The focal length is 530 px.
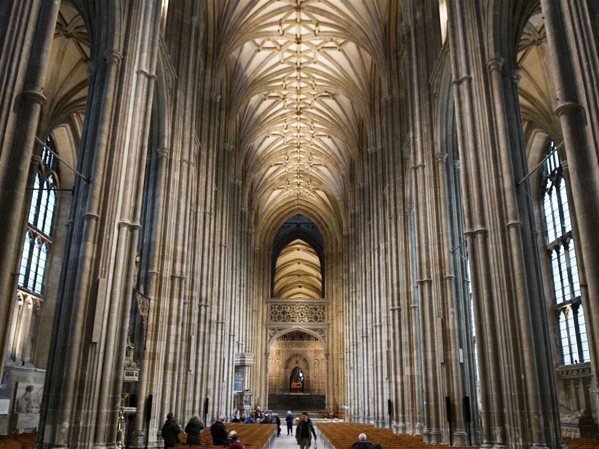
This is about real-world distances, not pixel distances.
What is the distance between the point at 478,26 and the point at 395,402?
1572 cm

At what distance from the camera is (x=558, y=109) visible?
815cm

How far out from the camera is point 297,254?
66.4 m

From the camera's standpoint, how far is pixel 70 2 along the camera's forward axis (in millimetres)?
13548

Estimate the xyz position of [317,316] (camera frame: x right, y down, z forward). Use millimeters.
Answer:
(1708, 8690, 49898)

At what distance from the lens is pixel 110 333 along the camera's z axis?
1142cm

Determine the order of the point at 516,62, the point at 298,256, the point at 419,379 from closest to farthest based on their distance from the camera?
the point at 516,62 → the point at 419,379 → the point at 298,256

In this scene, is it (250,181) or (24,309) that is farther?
(250,181)

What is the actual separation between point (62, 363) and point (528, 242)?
1014 centimetres

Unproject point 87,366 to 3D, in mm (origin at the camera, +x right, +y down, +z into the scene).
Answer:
(-4272, 2869, 10711)

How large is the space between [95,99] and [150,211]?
5.16 metres

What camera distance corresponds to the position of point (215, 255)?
27.8 meters

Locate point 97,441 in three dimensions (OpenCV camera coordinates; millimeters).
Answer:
(-4063, 4356, 10648)

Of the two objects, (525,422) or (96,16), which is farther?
(96,16)

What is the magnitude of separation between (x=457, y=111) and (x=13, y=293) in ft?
51.8

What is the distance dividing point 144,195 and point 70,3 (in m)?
6.01

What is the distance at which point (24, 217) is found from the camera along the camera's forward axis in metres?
18.3

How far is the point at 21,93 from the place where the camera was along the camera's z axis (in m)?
7.86

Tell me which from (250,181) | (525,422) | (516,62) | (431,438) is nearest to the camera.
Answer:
(525,422)

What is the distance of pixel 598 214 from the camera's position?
768 cm

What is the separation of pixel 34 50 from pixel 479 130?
32.0 ft

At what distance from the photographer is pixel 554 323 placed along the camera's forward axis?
73.5ft

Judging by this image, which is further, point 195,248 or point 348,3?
point 348,3
